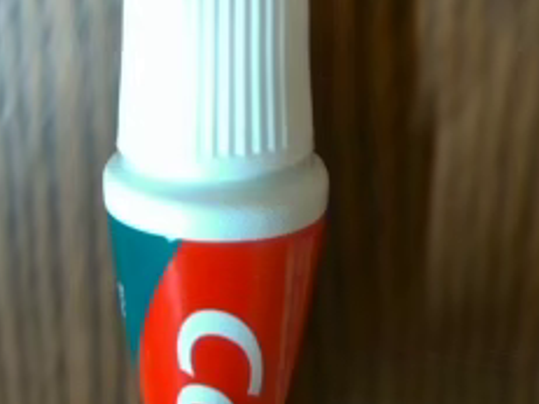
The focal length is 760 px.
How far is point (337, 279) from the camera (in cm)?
8.9
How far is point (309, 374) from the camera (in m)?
0.094
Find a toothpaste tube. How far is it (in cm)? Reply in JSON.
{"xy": [215, 176], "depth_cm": 6.4}
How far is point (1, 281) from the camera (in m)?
0.097
